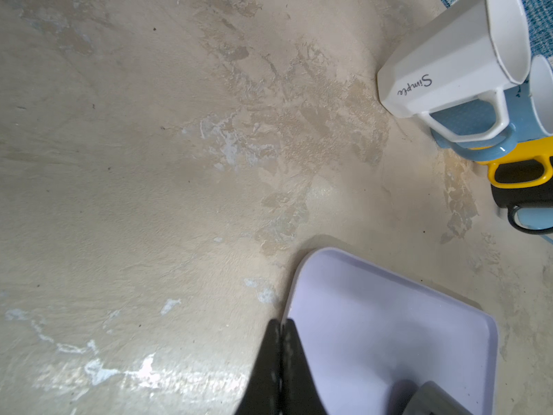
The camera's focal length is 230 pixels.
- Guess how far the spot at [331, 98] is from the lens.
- Close to 23.4cm.
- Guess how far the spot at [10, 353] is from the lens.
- Close to 12.9cm.
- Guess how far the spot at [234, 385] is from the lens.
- Close to 17.9cm.
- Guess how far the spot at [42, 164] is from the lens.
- Close to 13.7cm.
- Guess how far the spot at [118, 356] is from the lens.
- Close to 14.9cm.
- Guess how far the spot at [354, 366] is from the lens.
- Close to 22.8cm.
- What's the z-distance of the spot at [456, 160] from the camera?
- About 33.7cm.
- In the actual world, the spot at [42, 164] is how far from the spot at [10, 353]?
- About 9.5cm, straight-line.
